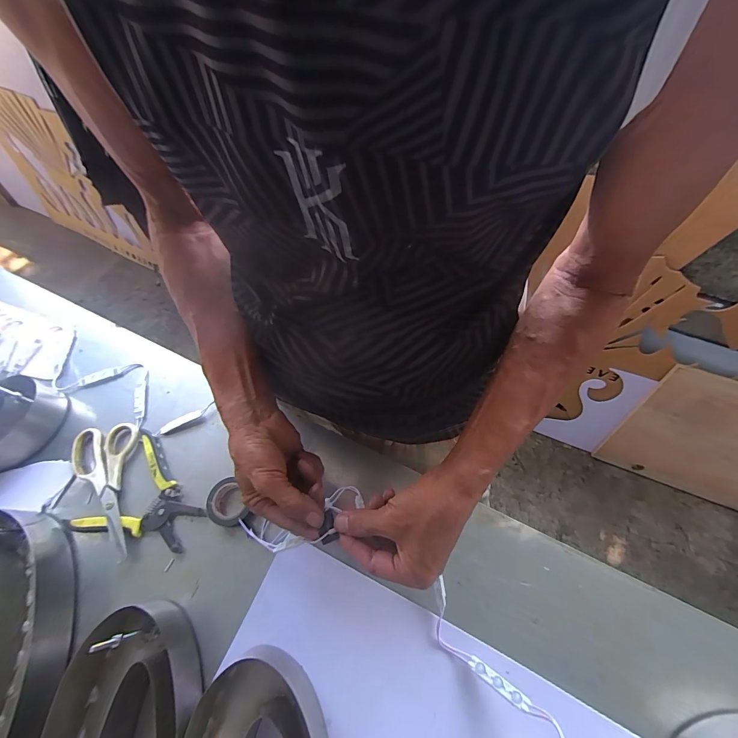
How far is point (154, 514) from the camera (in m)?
0.43
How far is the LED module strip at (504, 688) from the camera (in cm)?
34.1
